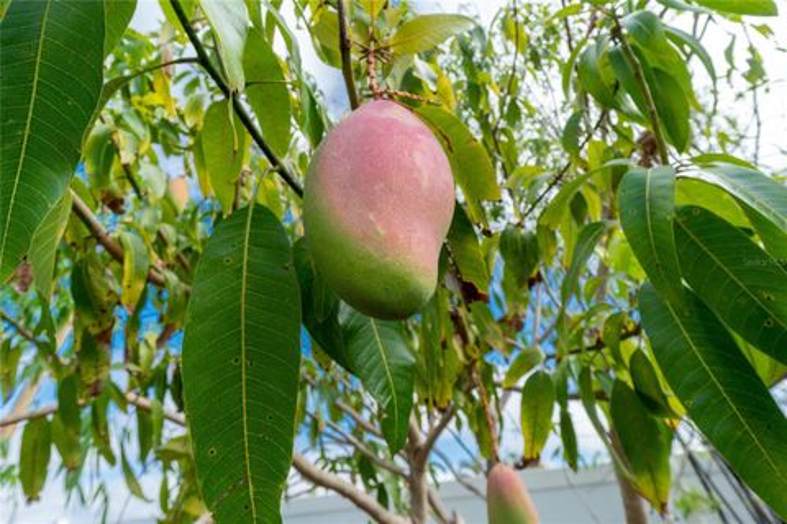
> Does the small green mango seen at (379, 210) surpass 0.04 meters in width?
Yes
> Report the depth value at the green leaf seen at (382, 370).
0.687 meters
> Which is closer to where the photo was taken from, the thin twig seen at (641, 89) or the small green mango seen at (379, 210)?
The small green mango
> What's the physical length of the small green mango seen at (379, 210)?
0.118 meters
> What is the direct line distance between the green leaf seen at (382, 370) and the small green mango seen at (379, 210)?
0.167 meters
